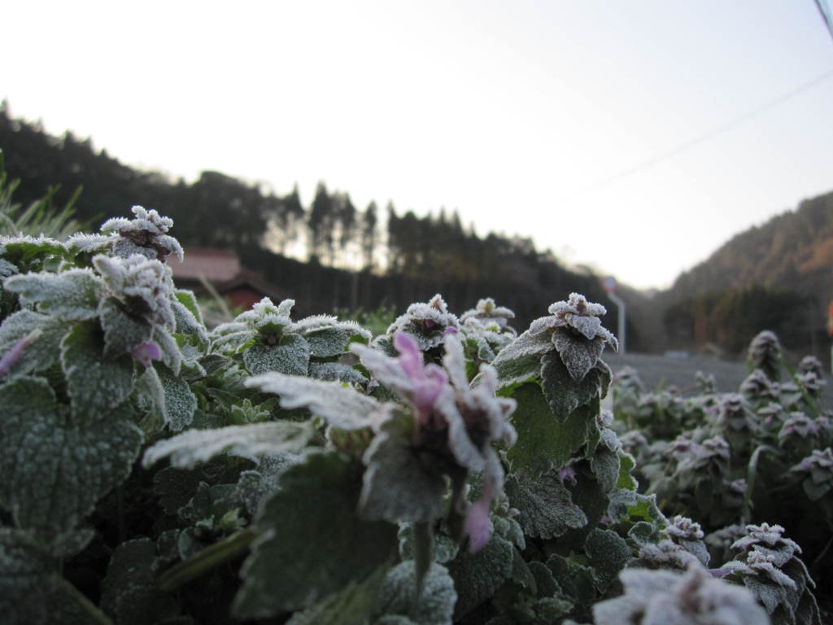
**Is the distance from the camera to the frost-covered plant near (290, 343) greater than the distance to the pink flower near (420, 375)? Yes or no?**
Yes

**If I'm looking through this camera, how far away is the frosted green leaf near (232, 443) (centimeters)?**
7.0

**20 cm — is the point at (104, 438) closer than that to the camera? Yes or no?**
Yes

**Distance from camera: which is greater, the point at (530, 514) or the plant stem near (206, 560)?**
point at (530, 514)

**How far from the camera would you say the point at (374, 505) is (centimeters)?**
6.6

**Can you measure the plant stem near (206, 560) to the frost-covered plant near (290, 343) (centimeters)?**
5.6

